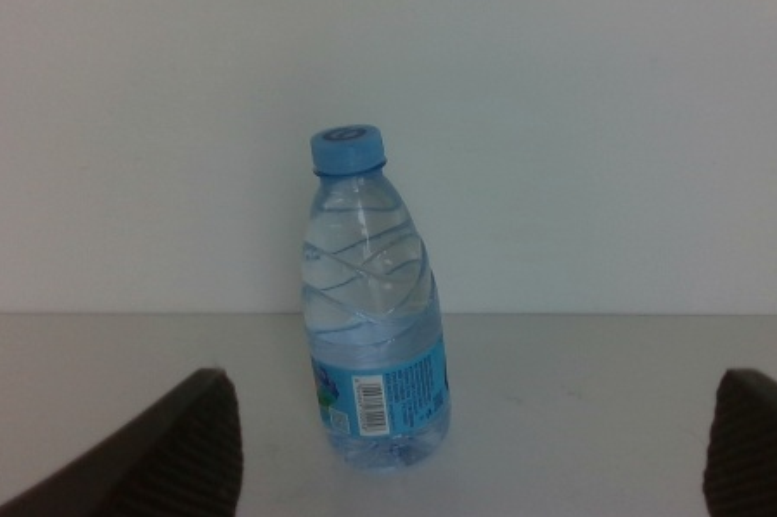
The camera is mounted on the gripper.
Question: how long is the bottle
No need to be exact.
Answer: 7 in

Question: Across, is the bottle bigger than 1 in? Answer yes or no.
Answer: yes

